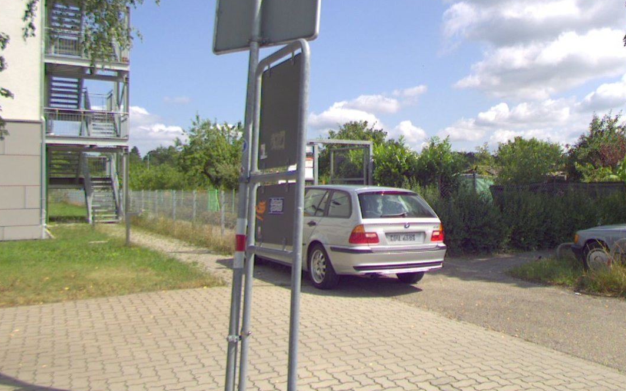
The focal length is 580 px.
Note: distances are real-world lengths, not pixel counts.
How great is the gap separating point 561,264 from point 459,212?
266 cm

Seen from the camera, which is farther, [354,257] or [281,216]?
[281,216]

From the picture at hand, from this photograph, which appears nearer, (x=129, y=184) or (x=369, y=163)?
(x=369, y=163)

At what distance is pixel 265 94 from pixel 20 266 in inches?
330

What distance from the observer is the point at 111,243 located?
14.1 meters

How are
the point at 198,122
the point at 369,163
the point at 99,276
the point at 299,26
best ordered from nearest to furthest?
the point at 299,26 < the point at 99,276 < the point at 369,163 < the point at 198,122

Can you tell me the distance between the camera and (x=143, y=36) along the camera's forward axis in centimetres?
729

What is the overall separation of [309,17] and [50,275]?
7.03m

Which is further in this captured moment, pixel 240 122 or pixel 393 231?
pixel 240 122

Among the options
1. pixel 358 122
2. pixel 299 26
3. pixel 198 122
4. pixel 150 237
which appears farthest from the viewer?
pixel 198 122

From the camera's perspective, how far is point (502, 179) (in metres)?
15.3

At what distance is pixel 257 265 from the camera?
10.2 metres

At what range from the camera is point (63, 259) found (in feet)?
37.7

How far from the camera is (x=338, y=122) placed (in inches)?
1169

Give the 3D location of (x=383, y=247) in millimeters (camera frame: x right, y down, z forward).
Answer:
(920, 643, 7543)

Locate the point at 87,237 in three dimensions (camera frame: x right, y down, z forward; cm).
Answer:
(-583, 104, 1596)

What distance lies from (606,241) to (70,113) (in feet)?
79.2

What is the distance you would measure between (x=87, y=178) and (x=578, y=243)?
2308cm

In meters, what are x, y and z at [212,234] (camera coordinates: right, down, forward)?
(-2.32, 0.88, 14.02)

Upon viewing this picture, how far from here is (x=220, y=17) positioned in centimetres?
414

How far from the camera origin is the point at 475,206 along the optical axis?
1190 cm

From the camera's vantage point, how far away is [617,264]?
311 inches

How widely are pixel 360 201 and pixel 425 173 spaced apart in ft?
12.6
